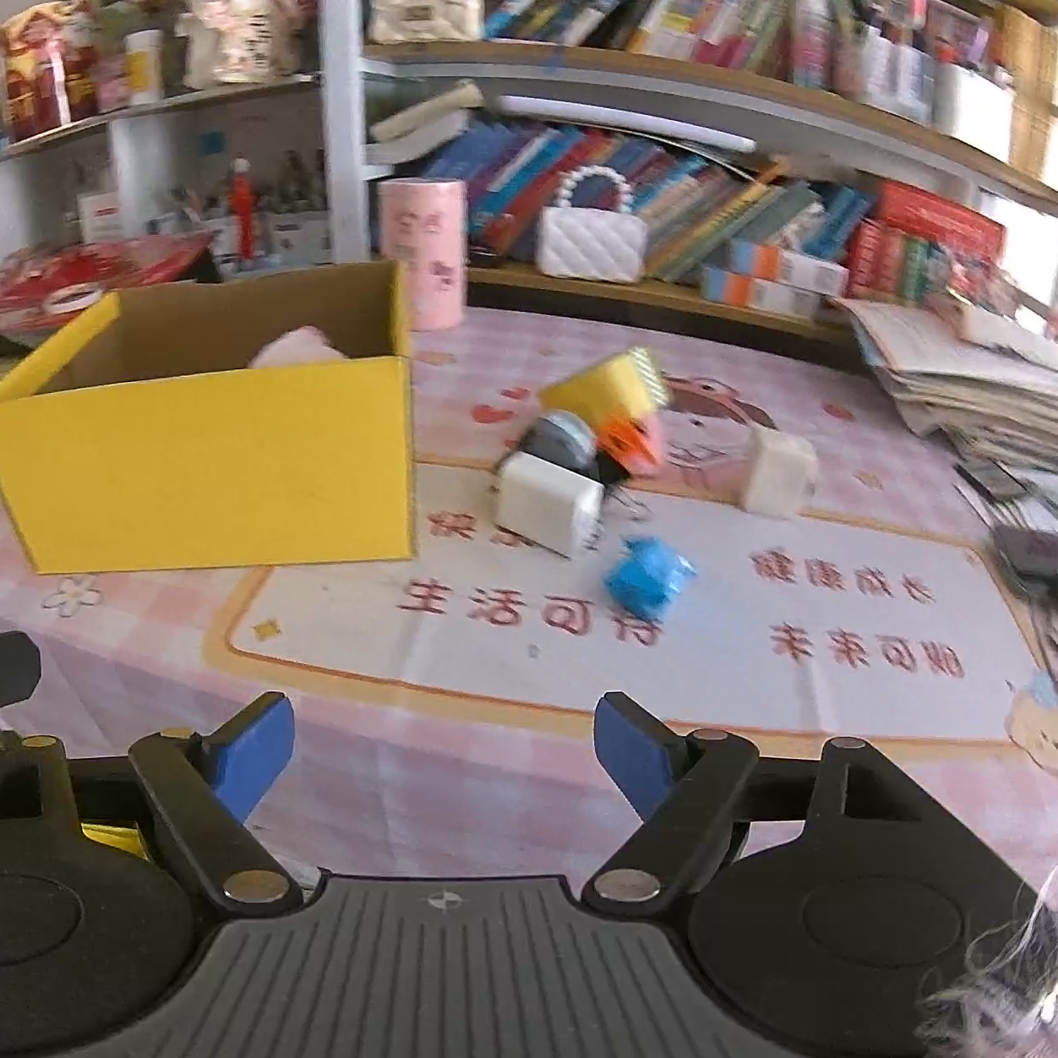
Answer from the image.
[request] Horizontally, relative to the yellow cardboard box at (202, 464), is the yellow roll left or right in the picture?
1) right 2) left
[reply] 1
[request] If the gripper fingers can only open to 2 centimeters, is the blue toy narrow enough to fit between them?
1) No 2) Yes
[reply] 1
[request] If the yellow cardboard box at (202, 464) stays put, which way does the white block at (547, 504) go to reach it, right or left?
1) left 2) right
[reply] 1
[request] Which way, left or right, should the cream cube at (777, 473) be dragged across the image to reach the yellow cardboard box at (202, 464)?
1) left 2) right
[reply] 1
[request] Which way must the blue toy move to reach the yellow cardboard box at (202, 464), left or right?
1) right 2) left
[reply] 2
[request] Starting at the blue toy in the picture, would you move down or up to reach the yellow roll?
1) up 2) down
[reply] 1
